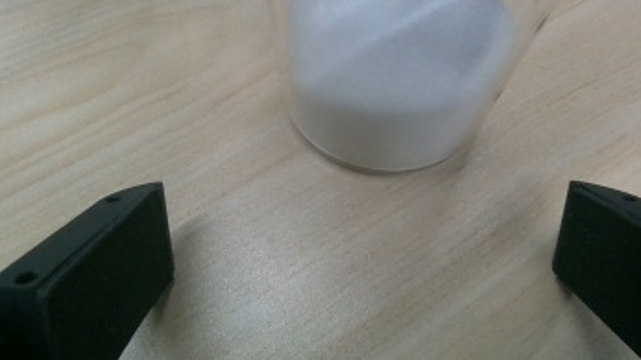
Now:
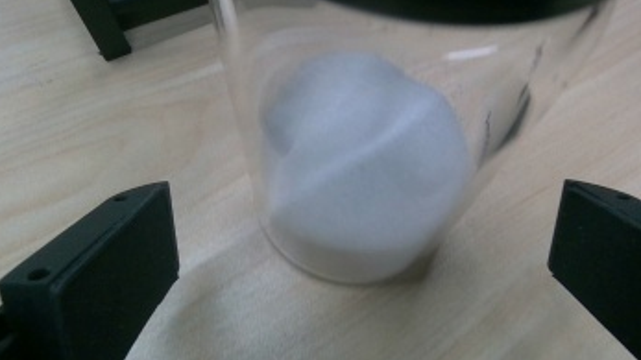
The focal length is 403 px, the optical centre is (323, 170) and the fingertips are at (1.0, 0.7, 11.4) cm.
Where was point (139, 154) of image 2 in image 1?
[159, 57]
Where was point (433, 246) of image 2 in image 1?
[470, 136]
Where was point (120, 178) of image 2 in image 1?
[142, 80]
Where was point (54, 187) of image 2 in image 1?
[76, 91]
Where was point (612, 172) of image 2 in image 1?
out of view
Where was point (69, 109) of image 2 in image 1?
[87, 19]
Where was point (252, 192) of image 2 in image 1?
[280, 89]
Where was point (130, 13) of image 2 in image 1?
out of view
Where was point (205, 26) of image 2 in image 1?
out of view
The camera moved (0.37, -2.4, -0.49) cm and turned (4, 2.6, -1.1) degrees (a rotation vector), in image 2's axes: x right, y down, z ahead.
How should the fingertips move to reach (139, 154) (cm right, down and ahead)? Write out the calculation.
Same point in image 1: (159, 57)
Lens distortion: small
Corrected for the turn = (159, 57) rotated by (-4, -2.6, 1.1) degrees = (142, 82)
Disparity in y = 82 - 154 = -72 px
Pixels from centre = 82 - 170 = -88 px
Depth = (focal length * move down - pixels from centre * move ahead) / disparity = (403 * (-2.4) - (-88) * (-0.49)) / (-72) = (-967.2 - 43.12) / (-72) = -1010.32 / (-72) = 14.0 cm
Right of the camera = (x - centre x) * depth / focal length = (139 - 323) * 14.0 / 403 = -6.4 cm
Down from the camera = (y - centre y) * depth / focal length = (154 - 170) * 14.0 / 403 = -0.6 cm
From the fingertips = (right, down, depth) - fingertips = (-6.4, -0.6, 14.0) - (1.0, 0.7, 11.4) = (-7.4, -1.3, 2.6) cm
Would the fingertips close on that exact spot? no
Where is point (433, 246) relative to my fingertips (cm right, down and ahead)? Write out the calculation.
Same point in image 1: (470, 136)
Lens distortion: small
Corrected for the turn = (470, 136) rotated by (-4, -2.6, 1.1) degrees = (450, 167)
Disparity in y = 167 - 246 = -79 px
Pixels from centre = 167 - 170 = -3 px
Depth = (focal length * move down - pixels from centre * move ahead) / disparity = (403 * (-2.4) - (-3) * (-0.49)) / (-79) = (-967.2 - 1.47) / (-79) = -968.67 / (-79) = 12.3 cm
Right of the camera = (x - centre x) * depth / focal length = (433 - 323) * 12.3 / 403 = 3.4 cm
Down from the camera = (y - centre y) * depth / focal length = (246 - 170) * 12.3 / 403 = 2.3 cm
From the fingertips = (right, down, depth) - fingertips = (3.4, 2.3, 12.3) - (1.0, 0.7, 11.4) = (2.4, 1.6, 0.9) cm
Would the fingertips close on that exact spot? no
